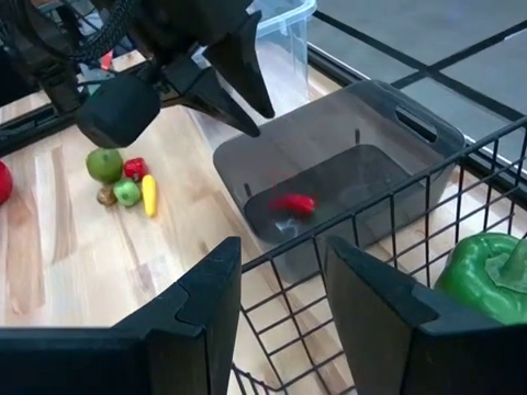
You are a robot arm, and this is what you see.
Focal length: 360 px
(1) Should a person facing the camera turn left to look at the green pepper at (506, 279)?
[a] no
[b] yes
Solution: b
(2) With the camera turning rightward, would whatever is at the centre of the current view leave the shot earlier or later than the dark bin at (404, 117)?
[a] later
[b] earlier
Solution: b
